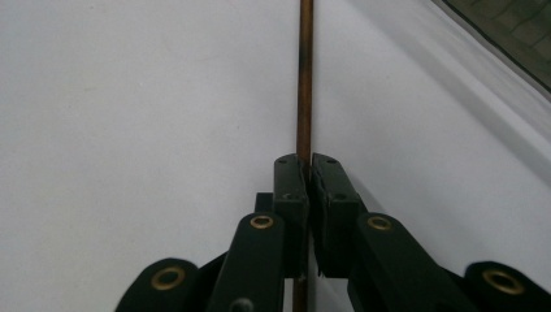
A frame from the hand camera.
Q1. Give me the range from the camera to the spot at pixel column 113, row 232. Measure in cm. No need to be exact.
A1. about 11 centimetres

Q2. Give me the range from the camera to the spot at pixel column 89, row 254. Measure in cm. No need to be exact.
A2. about 10 centimetres

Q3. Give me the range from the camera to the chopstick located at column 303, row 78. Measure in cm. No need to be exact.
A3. about 12 centimetres

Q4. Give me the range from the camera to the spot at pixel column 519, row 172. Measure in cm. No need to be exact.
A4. about 11 centimetres

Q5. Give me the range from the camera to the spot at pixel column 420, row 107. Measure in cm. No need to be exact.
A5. about 12 centimetres

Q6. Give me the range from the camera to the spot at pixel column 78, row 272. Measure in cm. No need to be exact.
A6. about 10 centimetres

